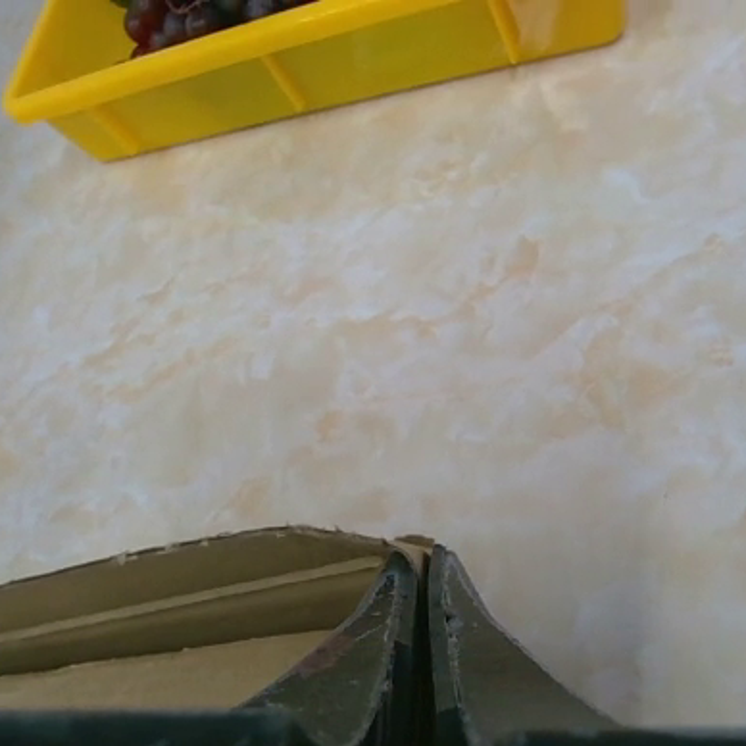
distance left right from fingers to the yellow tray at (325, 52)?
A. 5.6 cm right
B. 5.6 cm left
B. 5.6 cm left
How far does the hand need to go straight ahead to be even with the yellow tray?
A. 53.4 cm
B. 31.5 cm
B. 31.5 cm
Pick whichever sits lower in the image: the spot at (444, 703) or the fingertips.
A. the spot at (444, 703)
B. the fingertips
A. the spot at (444, 703)
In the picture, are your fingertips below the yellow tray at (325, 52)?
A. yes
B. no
A. yes
